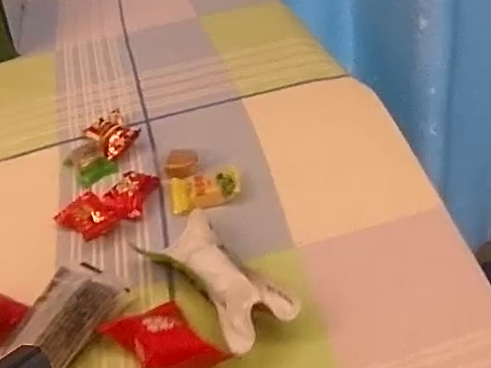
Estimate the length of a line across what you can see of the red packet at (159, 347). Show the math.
Real span ~ 3.3 cm
Endpoints: (140, 366), (187, 321)
Span in the image = sqrt((187 - 140)**2 + (366 - 321)**2) = 65 px
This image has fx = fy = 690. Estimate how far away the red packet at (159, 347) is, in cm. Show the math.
Depth = focal length * real span / span in the image = 690 * 3.3 / 65 = 35.0 cm
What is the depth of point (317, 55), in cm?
58.3
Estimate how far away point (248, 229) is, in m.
0.422
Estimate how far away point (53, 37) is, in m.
0.676
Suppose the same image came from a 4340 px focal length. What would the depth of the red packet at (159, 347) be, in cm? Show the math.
Depth = focal length * real span / span in the image = 4340 * 3.3 / 65 = 220.3 cm
